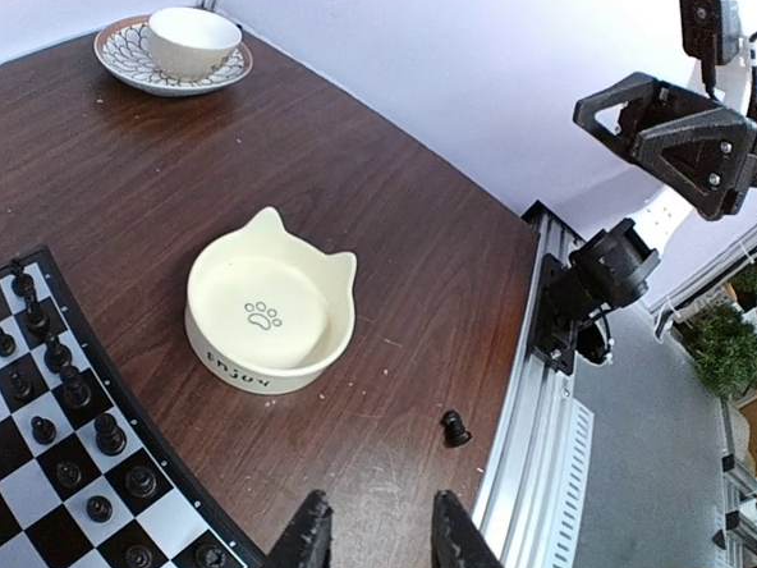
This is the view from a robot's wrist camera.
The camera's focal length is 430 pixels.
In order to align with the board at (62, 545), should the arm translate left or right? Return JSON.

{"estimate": "left"}

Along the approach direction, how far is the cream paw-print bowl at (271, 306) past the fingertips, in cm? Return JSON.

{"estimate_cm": 23.3}

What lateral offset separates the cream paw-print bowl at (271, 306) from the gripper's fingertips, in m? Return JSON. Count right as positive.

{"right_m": -0.088}

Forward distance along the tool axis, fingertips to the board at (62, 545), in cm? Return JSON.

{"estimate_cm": 2.5}

